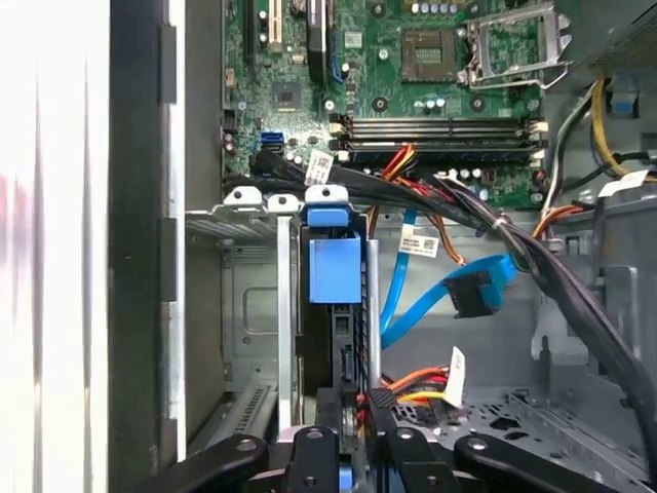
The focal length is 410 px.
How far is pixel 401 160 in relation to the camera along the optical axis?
0.24m

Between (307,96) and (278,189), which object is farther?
(307,96)

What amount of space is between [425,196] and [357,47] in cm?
14.6

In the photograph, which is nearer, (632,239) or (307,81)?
(632,239)

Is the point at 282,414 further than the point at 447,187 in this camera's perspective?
No

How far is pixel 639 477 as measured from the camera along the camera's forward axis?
0.19 m

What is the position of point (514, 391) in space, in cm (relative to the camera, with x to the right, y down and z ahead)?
(14.8, 11.0, 31.7)

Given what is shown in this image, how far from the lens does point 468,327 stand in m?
0.32

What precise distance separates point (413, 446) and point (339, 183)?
16.1cm

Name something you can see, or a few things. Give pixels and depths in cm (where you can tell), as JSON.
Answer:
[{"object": "black plug", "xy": [472, 292]}, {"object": "black connector", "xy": [382, 395], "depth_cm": 14.9}, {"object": "disk", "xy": [333, 268], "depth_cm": 16.7}]

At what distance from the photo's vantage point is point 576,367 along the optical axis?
0.28 meters

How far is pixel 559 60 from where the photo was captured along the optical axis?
0.951 feet

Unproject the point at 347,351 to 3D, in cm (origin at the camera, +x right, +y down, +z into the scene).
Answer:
(0.9, 4.2, 17.1)

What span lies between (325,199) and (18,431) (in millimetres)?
333

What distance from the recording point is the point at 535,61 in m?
0.31

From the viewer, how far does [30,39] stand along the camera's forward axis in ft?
1.08

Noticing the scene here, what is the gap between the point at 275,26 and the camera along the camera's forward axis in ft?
0.99

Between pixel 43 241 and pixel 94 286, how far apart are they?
55 millimetres
